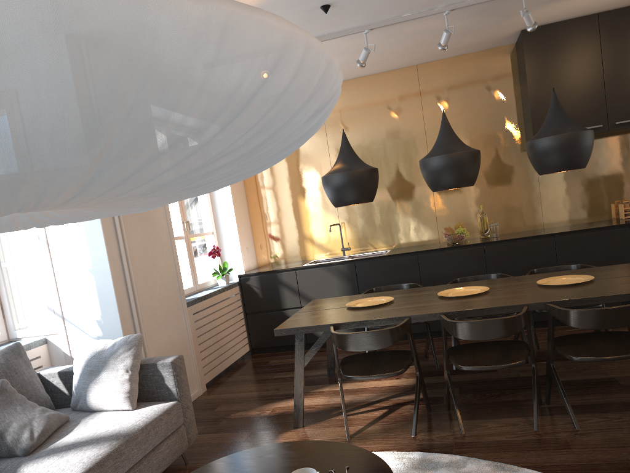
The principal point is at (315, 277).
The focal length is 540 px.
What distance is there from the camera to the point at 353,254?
20.3 ft

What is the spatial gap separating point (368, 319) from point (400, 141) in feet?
10.1

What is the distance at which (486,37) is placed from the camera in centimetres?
516

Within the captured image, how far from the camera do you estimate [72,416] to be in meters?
3.16

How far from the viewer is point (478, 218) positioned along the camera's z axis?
583cm

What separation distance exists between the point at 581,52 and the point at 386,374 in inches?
147

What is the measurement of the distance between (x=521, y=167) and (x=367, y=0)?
2699 millimetres

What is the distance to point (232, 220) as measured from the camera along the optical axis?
5.99m

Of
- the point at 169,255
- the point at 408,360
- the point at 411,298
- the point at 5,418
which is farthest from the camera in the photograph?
the point at 169,255

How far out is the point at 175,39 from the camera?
0.62m

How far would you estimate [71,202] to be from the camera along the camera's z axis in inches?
35.9

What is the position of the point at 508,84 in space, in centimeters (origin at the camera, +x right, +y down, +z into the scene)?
(198, -198, 557)

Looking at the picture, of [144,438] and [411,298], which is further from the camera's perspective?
[411,298]

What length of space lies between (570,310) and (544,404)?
779 millimetres

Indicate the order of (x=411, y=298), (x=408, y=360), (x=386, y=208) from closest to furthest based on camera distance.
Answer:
(x=408, y=360) < (x=411, y=298) < (x=386, y=208)

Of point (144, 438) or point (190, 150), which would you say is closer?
point (190, 150)

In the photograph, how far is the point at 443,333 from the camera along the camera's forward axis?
3.28 meters

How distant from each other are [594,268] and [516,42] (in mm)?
2658

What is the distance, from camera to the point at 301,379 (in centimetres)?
363

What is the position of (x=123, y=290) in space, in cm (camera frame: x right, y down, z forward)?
(-135, 9, 384)

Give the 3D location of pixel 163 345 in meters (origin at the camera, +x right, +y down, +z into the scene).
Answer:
(-1.19, 0.53, 4.26)

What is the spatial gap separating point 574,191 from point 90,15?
583 cm

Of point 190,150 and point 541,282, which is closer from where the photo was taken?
point 190,150
